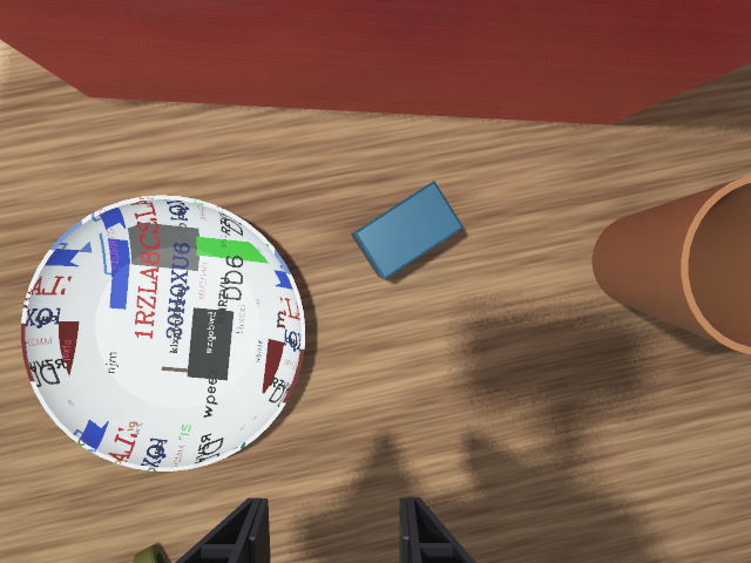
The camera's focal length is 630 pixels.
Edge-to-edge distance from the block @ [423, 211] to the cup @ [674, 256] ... 3.2 inches
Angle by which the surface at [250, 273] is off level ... 39 deg
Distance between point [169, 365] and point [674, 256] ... 10.0 inches
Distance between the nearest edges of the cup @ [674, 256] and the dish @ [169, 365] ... 6.3 inches
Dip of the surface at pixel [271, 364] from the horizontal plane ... 42 deg
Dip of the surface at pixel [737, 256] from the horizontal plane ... 84 deg
